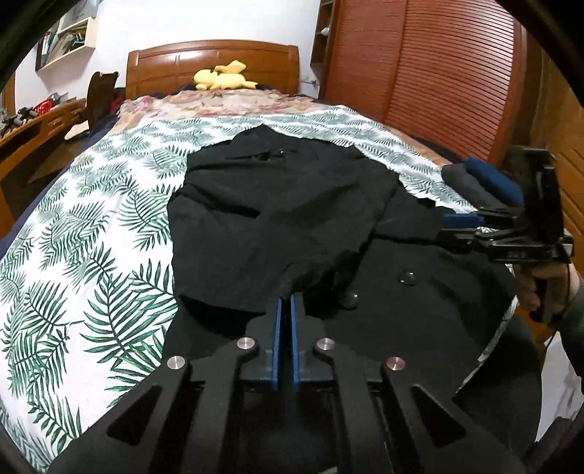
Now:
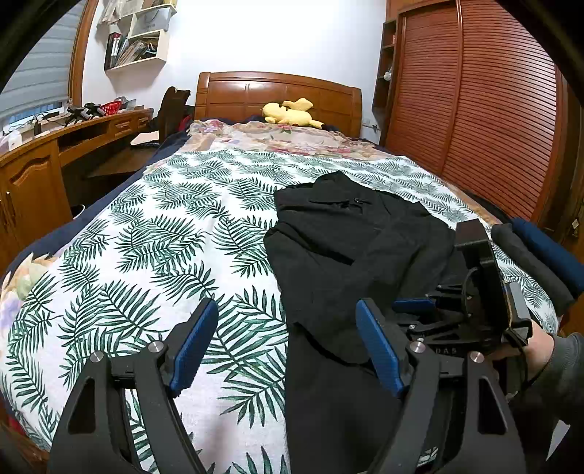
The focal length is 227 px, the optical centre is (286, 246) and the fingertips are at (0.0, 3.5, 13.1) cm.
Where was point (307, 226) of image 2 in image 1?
[215, 183]
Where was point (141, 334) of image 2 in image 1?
[52, 331]
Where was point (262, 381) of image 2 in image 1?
[145, 368]
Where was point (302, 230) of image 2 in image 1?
[208, 189]
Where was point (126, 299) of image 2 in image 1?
[41, 298]
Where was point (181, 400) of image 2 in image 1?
[73, 397]
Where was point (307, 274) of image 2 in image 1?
[204, 235]
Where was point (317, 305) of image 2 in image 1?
[207, 267]
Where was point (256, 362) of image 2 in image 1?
[141, 346]
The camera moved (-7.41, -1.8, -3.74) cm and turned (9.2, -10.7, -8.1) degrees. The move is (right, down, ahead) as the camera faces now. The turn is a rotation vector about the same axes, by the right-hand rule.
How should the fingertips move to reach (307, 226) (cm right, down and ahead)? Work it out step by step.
Match in image 1: (215, 183)
Lens distortion: too large to triangulate
Depth ≈ 38.0 cm
Right of the camera = (x - centre x) · depth / focal length = (307 - 286) · 38.0 / 227 = 3.5 cm
Down from the camera = (y - centre y) · depth / focal length = (226 - 246) · 38.0 / 227 = -3.3 cm
From the fingertips = (right, down, depth) - fingertips = (3.5, -3.3, 38.0) - (0.0, 3.5, 13.1) = (3.5, -6.8, 24.9) cm
Between the fingers? no
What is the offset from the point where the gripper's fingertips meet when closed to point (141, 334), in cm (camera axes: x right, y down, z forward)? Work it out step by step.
Match in image 1: (52, 331)
Lens distortion: too large to triangulate
Depth ≈ 18.9 cm
Right of the camera ≈ -15.3 cm
Down from the camera ≈ 9.4 cm
From the fingertips = (right, down, depth) - fingertips = (-15.3, 9.4, 18.9) - (0.0, 3.5, 13.1) = (-15.3, 5.9, 5.8) cm
Between the fingers? no
